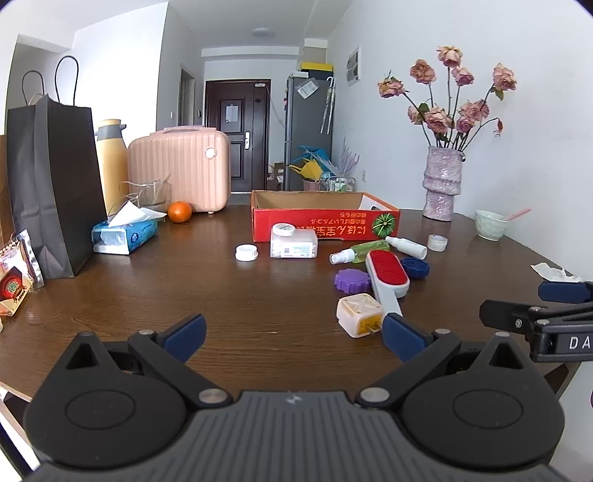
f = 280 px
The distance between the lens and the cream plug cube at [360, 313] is 29.3 centimeters.
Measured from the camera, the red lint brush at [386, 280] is 37.7 centimeters away.
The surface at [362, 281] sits 39.3 centimeters from the camera.
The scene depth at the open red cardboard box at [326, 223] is 57.5 centimeters.
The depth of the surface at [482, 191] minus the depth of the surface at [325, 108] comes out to -219.1 centimeters.
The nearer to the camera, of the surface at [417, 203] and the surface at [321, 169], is the surface at [417, 203].
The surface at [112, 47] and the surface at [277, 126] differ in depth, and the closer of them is the surface at [112, 47].
